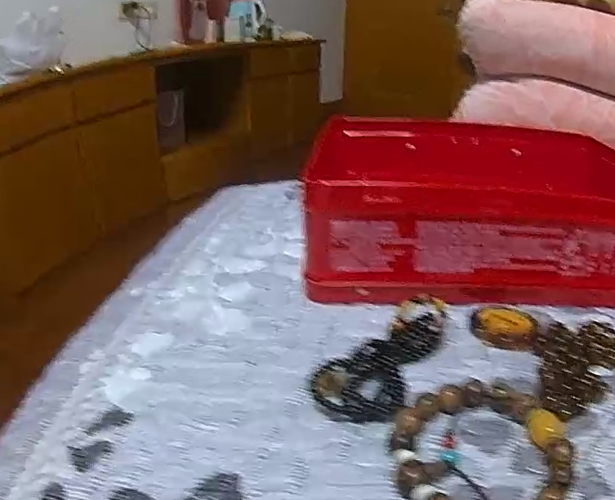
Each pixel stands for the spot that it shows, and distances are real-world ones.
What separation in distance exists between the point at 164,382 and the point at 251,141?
2.25 metres

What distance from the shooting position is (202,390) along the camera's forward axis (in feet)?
0.70

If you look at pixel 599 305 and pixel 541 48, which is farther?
pixel 541 48

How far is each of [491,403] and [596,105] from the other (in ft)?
2.96

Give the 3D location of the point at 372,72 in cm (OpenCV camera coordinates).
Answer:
(44.8, -146.8, 392.6)

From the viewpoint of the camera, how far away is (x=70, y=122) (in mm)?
1459

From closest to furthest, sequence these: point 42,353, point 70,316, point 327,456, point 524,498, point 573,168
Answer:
point 524,498, point 327,456, point 573,168, point 42,353, point 70,316

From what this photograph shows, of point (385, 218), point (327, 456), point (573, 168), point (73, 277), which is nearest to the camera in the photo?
point (327, 456)

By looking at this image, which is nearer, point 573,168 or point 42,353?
point 573,168

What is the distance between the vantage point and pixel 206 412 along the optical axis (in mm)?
201

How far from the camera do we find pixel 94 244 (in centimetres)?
167.9

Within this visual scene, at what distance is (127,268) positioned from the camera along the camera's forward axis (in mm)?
1525

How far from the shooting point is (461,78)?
11.784 ft

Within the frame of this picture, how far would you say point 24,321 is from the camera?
1.31 m

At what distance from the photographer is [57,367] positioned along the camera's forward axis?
24.3cm

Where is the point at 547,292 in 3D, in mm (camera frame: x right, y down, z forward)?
(133, 21, 258)

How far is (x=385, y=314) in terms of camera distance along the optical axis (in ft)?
0.86

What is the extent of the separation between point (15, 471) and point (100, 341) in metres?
0.09

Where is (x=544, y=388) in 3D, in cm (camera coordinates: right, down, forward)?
(9.7, 5.5, 18.5)

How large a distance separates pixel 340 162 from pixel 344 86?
385.3 cm

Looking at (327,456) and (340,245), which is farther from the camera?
(340,245)

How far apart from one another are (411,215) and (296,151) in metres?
2.48

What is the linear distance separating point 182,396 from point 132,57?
171.8 centimetres
